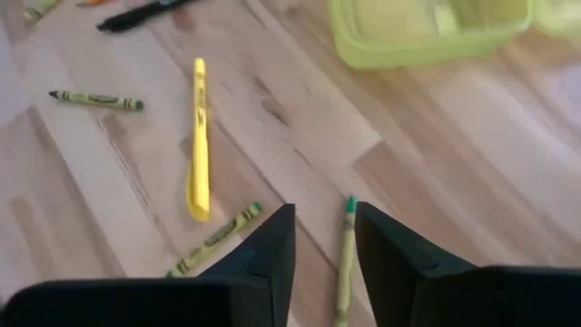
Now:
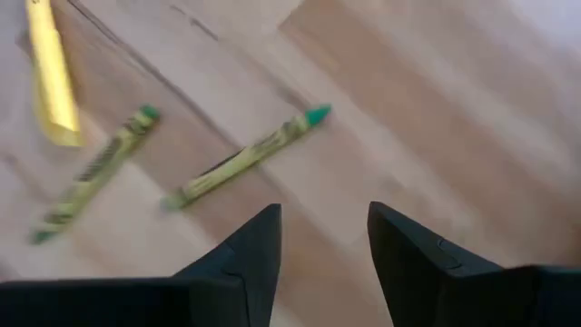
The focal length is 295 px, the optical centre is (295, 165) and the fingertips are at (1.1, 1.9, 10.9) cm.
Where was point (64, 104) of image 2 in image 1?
[205, 193]
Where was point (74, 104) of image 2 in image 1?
[209, 193]
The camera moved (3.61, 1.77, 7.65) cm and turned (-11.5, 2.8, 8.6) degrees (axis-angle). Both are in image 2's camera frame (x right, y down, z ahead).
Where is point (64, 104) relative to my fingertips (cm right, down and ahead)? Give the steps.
In image 1: (205, 193)
Lens distortion: small
With the camera's turn undone = (205, 193) rotated by (11.5, -2.8, -8.6) degrees = (190, 148)
Parallax in x = 190 - 64 = 126 px
Pixels from centre = 190 - 295 = -105 px
Depth = (focal length * move right - pixels from centre * move ahead) / parallax = (295 * 3.61 - (-105) * 7.65) / 126 = (1064.95 - (-803.25)) / 126 = 1868.2 / 126 = 14.8 cm
Right of the camera: about -11.8 cm
Down from the camera: about -3.1 cm
From the fingertips = (right, down, depth) - fingertips = (-11.8, -3.1, 14.8) - (1.1, 1.9, 10.9) = (-12.9, -5.0, 3.9) cm
If I closed now, would that point be between the fingertips? no
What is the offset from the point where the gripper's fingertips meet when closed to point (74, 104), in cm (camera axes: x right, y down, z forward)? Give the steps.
In image 1: (209, 193)
Lens distortion: small
With the camera's turn undone = (209, 193) rotated by (11.5, -2.8, -8.6) degrees = (194, 148)
Parallax in x = 194 - 74 = 120 px
Pixels from centre = 194 - 295 = -101 px
Depth = (focal length * move right - pixels from centre * move ahead) / parallax = (295 * 3.61 - (-101) * 7.65) / 120 = (1064.95 - (-772.65)) / 120 = 1837.6 / 120 = 15.3 cm
Right of the camera = (x - centre x) * depth / focal length = (74 - 295) * 15.3 / 295 = -11.5 cm
Down from the camera = (y - centre y) * depth / focal length = (104 - 165) * 15.3 / 295 = -3.2 cm
From the fingertips = (right, down, depth) - fingertips = (-11.5, -3.2, 15.3) - (1.1, 1.9, 10.9) = (-12.6, -5.1, 4.4) cm
If I closed now, would that point be between the fingertips? no
